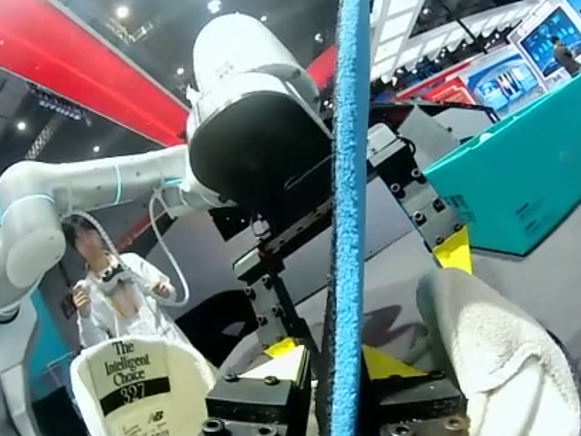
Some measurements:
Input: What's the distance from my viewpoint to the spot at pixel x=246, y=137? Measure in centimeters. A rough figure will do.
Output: Approximately 15 cm
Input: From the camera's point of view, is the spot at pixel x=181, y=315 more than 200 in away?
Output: No
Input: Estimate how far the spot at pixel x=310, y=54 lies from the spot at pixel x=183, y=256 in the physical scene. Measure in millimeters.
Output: Approximately 5562 mm
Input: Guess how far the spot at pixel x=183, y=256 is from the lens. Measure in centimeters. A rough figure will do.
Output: Approximately 266 cm
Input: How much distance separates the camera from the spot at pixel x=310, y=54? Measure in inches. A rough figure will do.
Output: Approximately 244 in
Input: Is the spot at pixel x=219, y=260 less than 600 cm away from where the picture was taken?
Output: Yes
